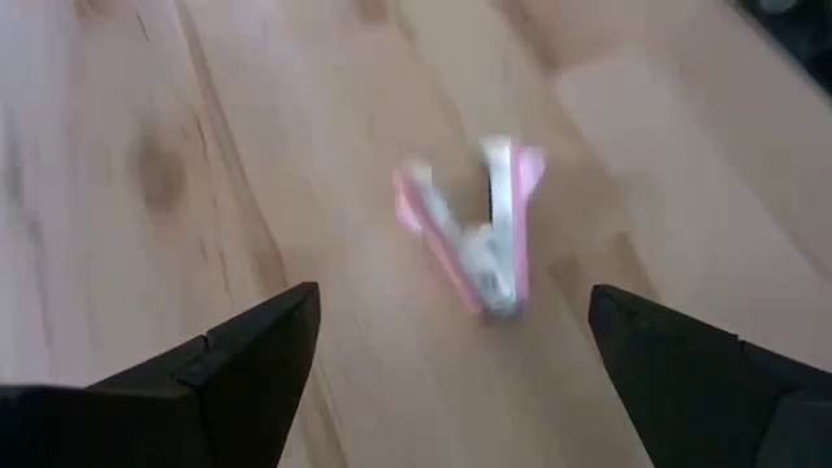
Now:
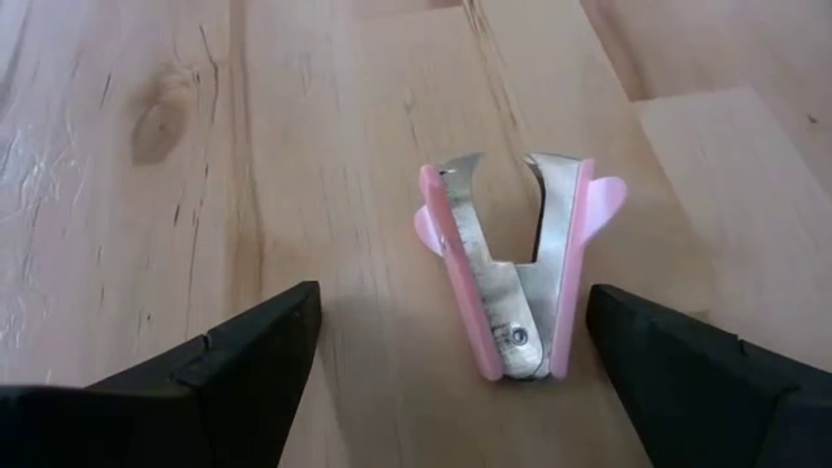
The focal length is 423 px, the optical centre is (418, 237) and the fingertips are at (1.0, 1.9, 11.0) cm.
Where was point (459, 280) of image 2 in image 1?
[438, 247]
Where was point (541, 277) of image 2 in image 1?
[498, 232]
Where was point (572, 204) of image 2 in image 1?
[510, 173]
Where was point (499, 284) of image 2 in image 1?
[469, 245]
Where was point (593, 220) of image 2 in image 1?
[527, 183]
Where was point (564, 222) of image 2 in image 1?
[507, 187]
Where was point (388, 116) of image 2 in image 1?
[351, 129]
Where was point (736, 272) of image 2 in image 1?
[645, 203]
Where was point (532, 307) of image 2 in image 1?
[496, 256]
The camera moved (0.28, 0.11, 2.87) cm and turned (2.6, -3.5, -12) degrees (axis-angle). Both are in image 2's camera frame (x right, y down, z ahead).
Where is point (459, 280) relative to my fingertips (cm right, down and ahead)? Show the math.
In image 1: (438, 247)
Lens distortion: small
With the camera's turn undone = (438, 247) rotated by (-2.6, 3.5, 12) degrees = (459, 273)
Shift in y = 273 - 280 = -7 px, too small to triangulate
Depth ≈ 9.5 cm
Right of the camera = (x - centre x) × depth / focal length = (459 - 418) × 9.5 / 423 = 0.9 cm
Down from the camera = (y - centre y) × depth / focal length = (280 - 237) × 9.5 / 423 = 1.0 cm
Offset = (right, down, depth) - fingertips = (0.9, 1.0, 9.5) - (1.0, 1.9, 11.0) = (-0.1, -0.9, -1.5) cm
Would the fingertips close on that exact spot? maybe
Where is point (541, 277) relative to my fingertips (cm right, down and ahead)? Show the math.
In image 1: (498, 232)
Lens distortion: small
With the camera's turn undone = (498, 232) rotated by (-2.6, 3.5, 12) degrees = (522, 271)
Shift in x = 522 - 541 = -19 px
Pixels from centre = 522 - 418 = 104 px
Depth = (focal length × move right - pixels from centre × move ahead) / shift = (423 × 0.28 - 104 × 2.87) / (-19) = (118.44 - 298.48) / (-19) = -180.04 / (-19) = 9.5 cm
Right of the camera = (x - centre x) × depth / focal length = (541 - 418) × 9.5 / 423 = 2.8 cm
Down from the camera = (y - centre y) × depth / focal length = (277 - 237) × 9.5 / 423 = 0.9 cm
Offset = (right, down, depth) - fingertips = (2.8, 0.9, 9.5) - (1.0, 1.9, 11.0) = (1.8, -1.0, -1.5) cm
Would the fingertips close on that exact spot? maybe
